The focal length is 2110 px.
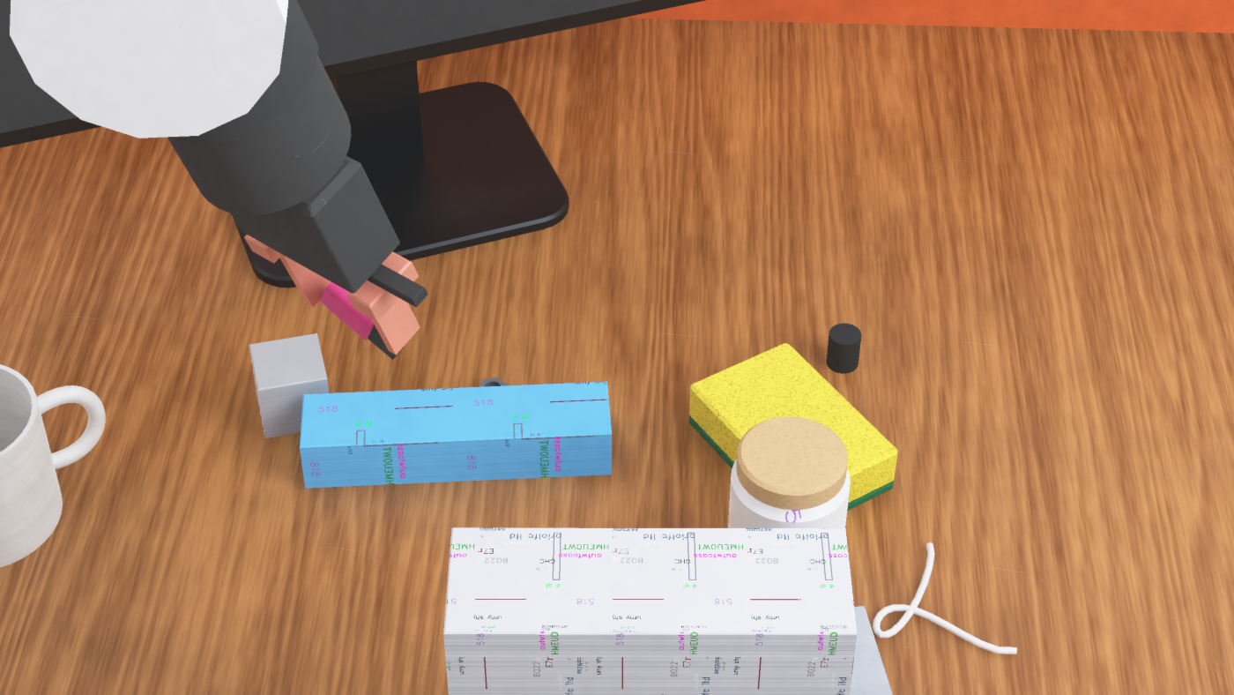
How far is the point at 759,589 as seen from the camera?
919mm

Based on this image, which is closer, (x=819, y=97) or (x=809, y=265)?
(x=809, y=265)

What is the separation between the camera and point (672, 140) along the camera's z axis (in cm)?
150.4

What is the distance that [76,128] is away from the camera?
1.341 meters

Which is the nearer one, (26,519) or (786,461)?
(786,461)

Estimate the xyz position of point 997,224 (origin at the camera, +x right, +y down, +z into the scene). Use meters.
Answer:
(0.259, -0.084, 1.436)

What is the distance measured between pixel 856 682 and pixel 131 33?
54.5 cm

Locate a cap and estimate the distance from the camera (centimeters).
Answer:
(843, 347), 131.2 centimeters

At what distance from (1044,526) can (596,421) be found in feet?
0.883

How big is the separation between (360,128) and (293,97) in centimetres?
59.6

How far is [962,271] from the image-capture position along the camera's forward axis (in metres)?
1.400

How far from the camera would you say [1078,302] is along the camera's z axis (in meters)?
1.378

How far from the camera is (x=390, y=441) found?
1.232m

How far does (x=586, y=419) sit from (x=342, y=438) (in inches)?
5.65

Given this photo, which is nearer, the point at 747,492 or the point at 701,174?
the point at 747,492

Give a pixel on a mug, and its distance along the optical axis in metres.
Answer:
[34,461], 1.188 metres

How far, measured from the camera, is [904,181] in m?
1.471

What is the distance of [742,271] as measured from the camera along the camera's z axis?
1399mm

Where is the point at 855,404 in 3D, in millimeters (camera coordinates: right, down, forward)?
(148, 35, 1307)
